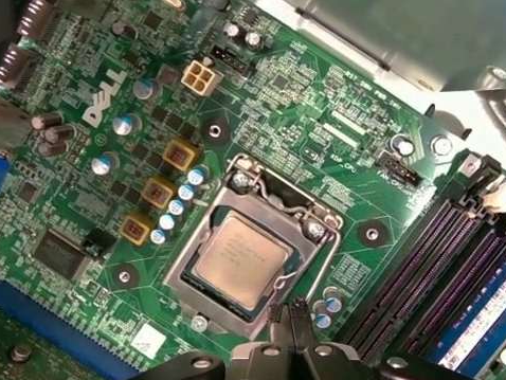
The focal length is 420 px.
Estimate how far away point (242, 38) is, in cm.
16.3
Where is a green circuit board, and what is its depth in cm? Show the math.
Pixel: (300, 111)
Endpoints: (92, 338), (291, 29)
Span in the image = √((291 - 92)² + (338 - 29)²) = 368 px
Actual span ≈ 15.9 cm
Distance = focal length × actual span / span in the image = 420 × 15.9 / 368 = 18.1 cm
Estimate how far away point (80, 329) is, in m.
0.186
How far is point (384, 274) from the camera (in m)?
0.170
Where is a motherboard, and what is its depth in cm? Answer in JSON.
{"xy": [210, 172], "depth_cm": 17.0}
